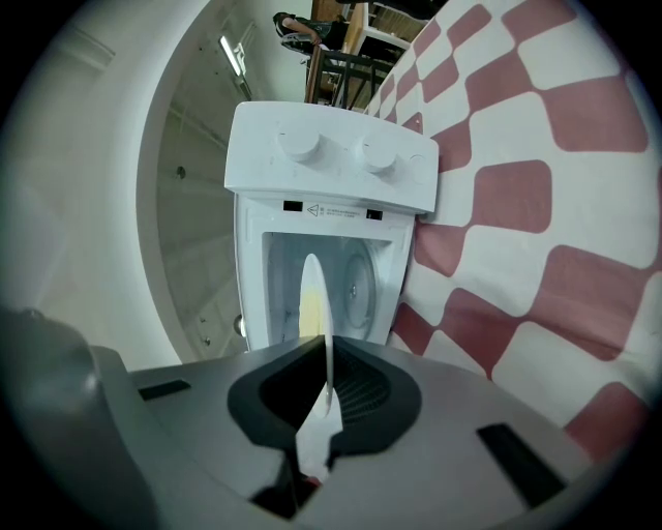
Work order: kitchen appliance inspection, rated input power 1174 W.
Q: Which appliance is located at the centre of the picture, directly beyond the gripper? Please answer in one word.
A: Microwave
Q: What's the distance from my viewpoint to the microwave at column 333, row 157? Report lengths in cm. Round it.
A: 14 cm
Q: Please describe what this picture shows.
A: A gripper holds a thin, pale object in front of an open white microwave, beside a red and white checked surface.
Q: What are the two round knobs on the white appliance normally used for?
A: Adjusting its settings
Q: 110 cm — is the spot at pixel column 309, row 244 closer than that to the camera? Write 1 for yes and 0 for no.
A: 1
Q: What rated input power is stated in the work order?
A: 1174 W
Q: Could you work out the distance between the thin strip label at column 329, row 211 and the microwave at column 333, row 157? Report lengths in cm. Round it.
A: 6 cm
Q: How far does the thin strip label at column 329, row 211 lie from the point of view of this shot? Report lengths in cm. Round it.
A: 19 cm
